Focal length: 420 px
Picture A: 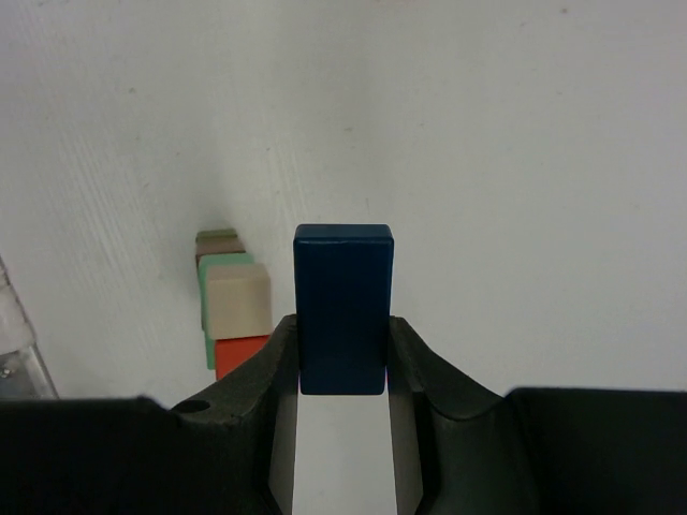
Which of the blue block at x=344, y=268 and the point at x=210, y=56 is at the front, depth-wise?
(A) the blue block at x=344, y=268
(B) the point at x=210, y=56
A
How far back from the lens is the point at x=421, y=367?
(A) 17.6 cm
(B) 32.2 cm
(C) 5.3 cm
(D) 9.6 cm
D
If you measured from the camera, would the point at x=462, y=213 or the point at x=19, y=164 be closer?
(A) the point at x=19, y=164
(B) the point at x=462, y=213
A
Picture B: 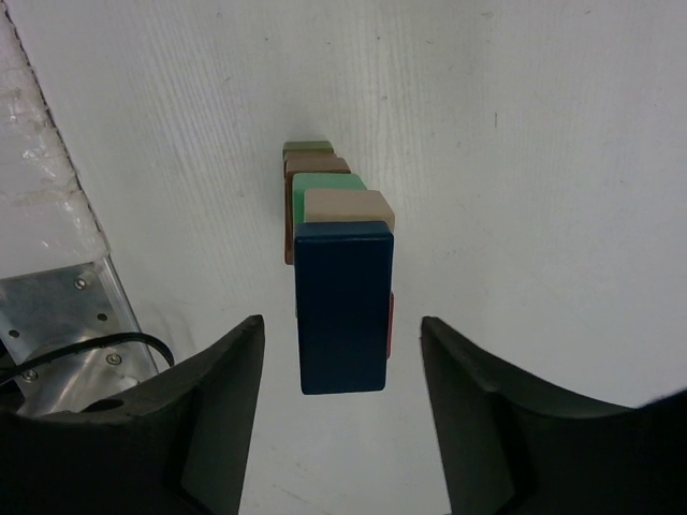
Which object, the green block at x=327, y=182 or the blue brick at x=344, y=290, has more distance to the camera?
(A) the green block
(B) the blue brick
A
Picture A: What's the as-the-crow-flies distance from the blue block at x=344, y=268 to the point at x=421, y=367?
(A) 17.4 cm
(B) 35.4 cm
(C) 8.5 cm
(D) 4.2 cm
D
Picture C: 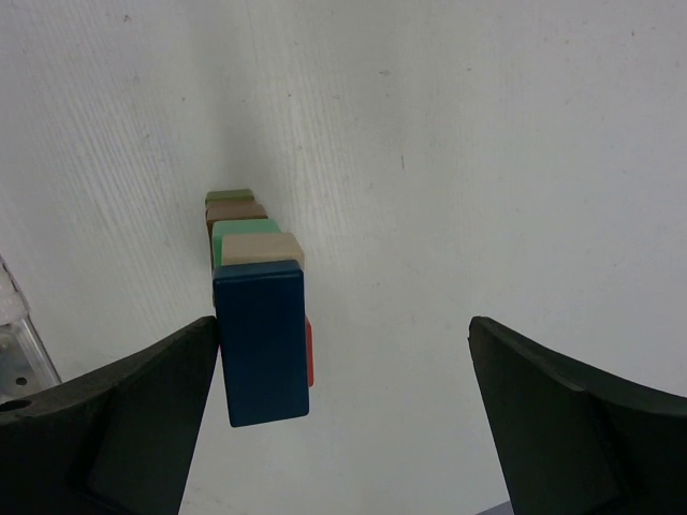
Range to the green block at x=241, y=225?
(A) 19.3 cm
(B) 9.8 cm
A
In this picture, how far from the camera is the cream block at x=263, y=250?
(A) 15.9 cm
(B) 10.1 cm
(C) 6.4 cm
A
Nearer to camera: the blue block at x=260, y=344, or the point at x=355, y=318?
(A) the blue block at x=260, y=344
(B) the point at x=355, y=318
A
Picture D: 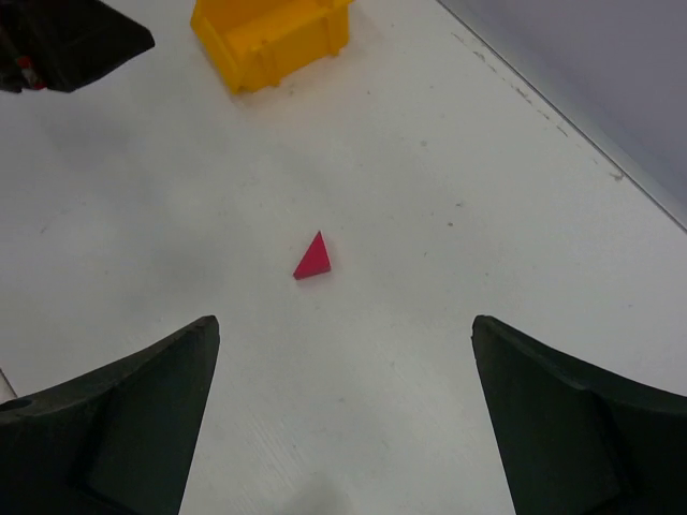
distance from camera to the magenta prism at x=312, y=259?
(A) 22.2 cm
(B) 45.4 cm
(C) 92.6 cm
B
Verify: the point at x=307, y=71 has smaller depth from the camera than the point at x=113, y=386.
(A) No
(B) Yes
A
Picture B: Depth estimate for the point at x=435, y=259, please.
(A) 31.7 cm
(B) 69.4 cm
A
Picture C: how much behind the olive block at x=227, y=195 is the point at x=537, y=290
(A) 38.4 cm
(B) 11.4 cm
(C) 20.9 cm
B
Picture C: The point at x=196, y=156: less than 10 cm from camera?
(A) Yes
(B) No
B
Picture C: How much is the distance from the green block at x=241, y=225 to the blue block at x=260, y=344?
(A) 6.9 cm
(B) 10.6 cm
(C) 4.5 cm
A
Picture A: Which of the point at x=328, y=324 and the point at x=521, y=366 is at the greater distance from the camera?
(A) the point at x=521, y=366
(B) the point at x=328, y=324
A
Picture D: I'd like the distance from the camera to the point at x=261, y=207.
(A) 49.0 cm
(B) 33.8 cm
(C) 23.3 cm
A
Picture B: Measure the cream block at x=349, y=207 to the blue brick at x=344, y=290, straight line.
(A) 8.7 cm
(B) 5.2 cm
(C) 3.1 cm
C
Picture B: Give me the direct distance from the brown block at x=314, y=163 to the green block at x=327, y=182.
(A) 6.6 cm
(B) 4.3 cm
B
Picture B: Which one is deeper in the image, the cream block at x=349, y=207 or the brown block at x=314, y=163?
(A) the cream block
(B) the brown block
B
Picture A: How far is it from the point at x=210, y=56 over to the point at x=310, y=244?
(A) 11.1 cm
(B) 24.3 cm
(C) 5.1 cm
B
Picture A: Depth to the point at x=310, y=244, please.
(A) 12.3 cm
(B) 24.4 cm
A
